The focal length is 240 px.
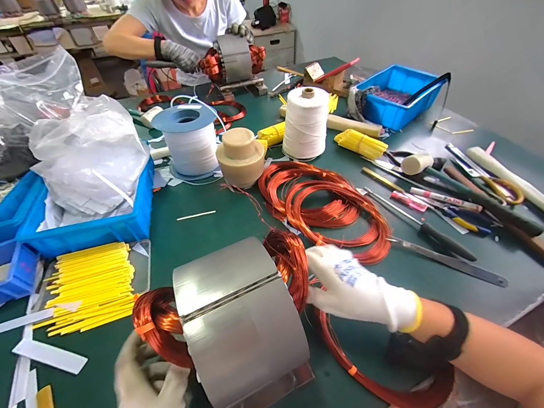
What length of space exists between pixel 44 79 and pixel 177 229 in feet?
1.526

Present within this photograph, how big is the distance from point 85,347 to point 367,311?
42.5 cm

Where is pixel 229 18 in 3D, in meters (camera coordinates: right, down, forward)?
(-0.184, -0.800, 1.057)

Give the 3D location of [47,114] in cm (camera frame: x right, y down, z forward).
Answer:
(-48.4, -19.4, 52.7)

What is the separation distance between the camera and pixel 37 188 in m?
0.487

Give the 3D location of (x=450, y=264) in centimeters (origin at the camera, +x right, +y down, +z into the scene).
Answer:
(34.1, 11.5, 46.6)

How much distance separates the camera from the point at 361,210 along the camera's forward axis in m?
0.554

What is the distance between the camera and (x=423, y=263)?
474 millimetres

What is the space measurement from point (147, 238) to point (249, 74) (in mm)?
736

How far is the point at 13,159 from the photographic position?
0.517 metres

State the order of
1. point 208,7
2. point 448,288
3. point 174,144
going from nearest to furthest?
point 448,288 < point 174,144 < point 208,7

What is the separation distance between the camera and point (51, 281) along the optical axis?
436 mm

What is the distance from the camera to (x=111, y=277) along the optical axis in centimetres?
44.2

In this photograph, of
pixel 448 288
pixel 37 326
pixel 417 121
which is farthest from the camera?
pixel 417 121

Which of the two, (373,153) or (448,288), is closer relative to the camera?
(448,288)

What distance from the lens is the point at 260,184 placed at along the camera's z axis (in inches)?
23.28

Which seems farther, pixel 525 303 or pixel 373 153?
pixel 373 153

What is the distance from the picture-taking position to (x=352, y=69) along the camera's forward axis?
1.128m

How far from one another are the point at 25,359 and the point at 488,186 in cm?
97.8

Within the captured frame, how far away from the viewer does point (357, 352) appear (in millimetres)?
384

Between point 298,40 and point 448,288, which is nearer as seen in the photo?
point 448,288

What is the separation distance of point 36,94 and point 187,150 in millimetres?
334
